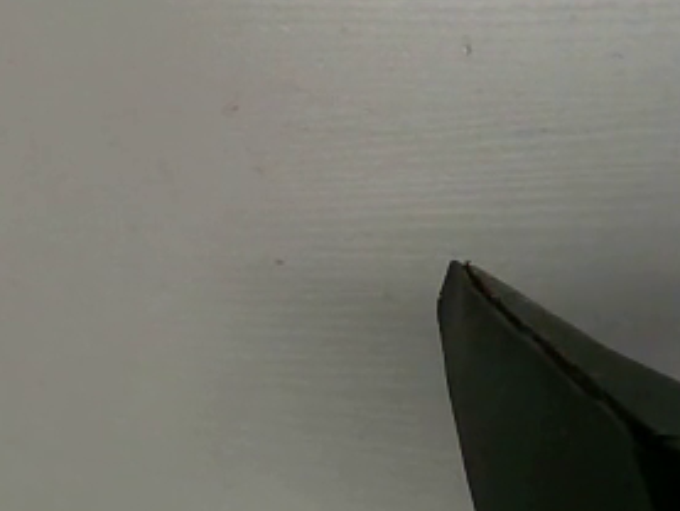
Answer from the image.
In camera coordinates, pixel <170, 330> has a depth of 13 inches.
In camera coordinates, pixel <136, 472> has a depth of 14 inches.
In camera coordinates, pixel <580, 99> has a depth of 11 inches.
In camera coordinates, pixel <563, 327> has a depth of 5 inches.
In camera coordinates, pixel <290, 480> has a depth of 13 inches.
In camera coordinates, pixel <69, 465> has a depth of 14 inches.
